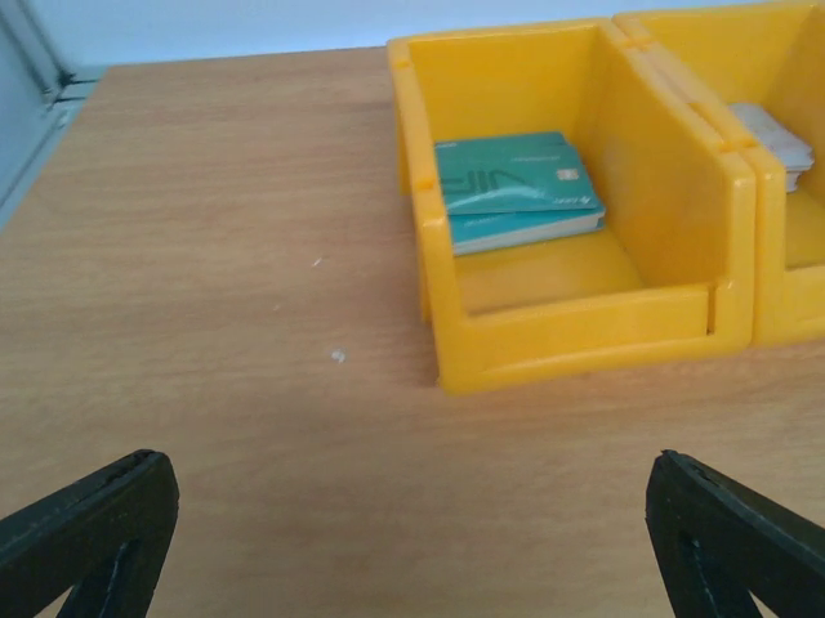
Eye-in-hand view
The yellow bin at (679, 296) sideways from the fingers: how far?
9.6 cm to the right

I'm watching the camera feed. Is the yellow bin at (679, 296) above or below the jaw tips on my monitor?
above

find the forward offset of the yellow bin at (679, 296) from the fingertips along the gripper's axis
9.5 cm

